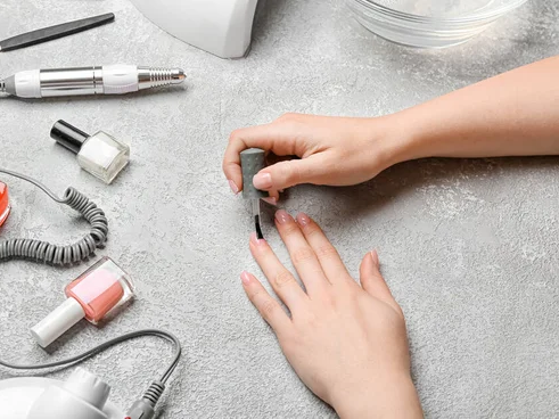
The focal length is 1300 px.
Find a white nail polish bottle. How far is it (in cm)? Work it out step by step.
Position in the image: (93, 150)
Edges: (52, 126), (123, 167)
Size in pixels = sqrt((123 - 52)^2 + (167 - 126)^2) = 82 px
Actual size ≈ 7.2 cm
Depth = focal length * actual size / size in pixels = 1300 * 7.2 / 82 = 114.1 cm
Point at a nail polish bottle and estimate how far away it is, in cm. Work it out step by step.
Position in the image: (87, 301)
Edges: (35, 339), (124, 272)
Size in pixels = sqrt((124 - 35)^2 + (339 - 272)^2) = 111 px
Actual size ≈ 9.2 cm
Depth = focal length * actual size / size in pixels = 1300 * 9.2 / 111 = 107.7 cm
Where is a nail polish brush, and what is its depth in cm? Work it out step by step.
Position in the image: (249, 189)
Edges: (251, 148), (259, 238)
Size in pixels = sqrt((259 - 251)^2 + (238 - 148)^2) = 90 px
Actual size ≈ 7.8 cm
Depth = focal length * actual size / size in pixels = 1300 * 7.8 / 90 = 112.7 cm
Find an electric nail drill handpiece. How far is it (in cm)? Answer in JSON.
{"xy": [85, 81], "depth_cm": 117.6}
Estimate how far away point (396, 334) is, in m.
1.070
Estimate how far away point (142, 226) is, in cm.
113.0
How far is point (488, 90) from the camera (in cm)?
115.5
